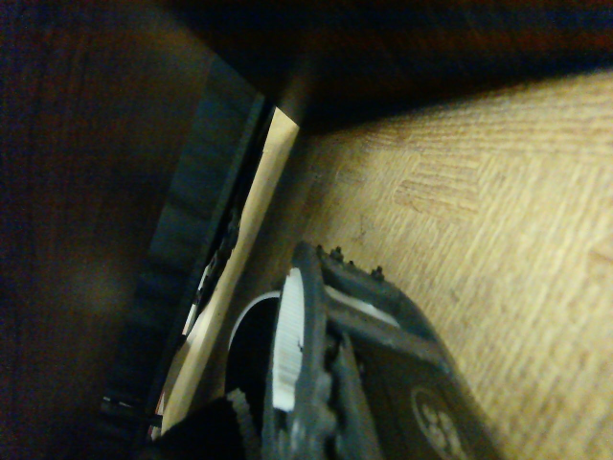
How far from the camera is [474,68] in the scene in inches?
2.86

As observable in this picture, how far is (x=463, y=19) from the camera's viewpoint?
0.205ft

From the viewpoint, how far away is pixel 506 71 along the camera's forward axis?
0.067m

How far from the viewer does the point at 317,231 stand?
5.43 inches

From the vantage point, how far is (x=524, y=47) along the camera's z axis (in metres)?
0.059

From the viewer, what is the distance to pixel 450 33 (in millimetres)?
67

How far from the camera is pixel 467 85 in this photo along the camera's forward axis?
0.260 feet

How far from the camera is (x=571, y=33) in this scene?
1.99 inches
